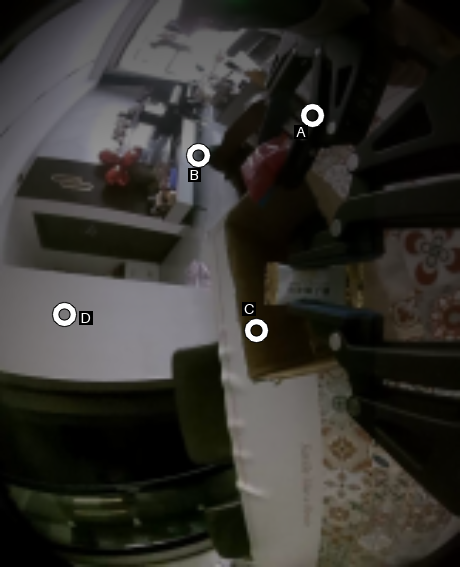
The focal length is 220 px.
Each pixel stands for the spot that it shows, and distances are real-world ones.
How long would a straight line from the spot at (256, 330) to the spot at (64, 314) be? approx. 46.1 inches
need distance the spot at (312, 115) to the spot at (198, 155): approx. 125.8 inches
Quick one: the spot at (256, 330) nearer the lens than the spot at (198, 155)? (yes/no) yes
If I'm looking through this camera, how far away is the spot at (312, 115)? approx. 3.6 inches
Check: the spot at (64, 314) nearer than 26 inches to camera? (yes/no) no
